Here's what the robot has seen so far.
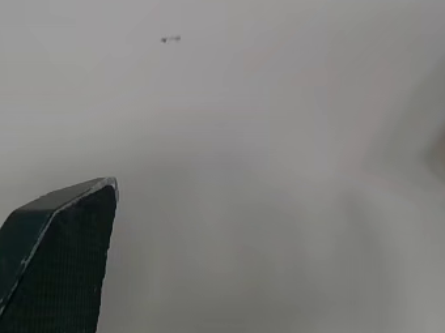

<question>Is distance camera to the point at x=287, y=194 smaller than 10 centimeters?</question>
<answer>no</answer>
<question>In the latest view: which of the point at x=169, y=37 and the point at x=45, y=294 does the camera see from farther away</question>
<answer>the point at x=169, y=37</answer>
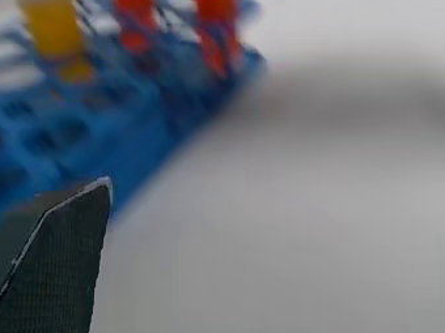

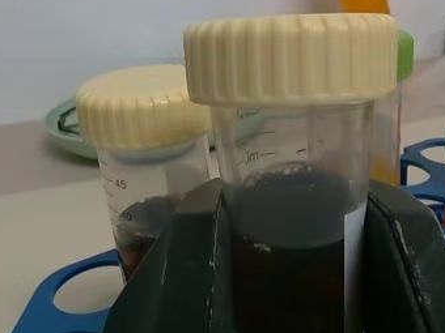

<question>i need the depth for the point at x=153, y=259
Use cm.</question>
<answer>7.4 centimeters</answer>
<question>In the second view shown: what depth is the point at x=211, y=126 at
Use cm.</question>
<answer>30.0 centimeters</answer>
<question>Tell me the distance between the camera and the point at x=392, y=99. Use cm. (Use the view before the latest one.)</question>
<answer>30.3 centimeters</answer>
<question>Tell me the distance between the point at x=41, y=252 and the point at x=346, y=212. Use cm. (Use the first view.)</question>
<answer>12.4 centimeters</answer>
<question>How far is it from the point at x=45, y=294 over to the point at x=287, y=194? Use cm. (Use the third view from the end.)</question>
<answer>12.1 centimeters</answer>
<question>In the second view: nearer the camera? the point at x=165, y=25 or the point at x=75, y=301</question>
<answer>the point at x=75, y=301</answer>
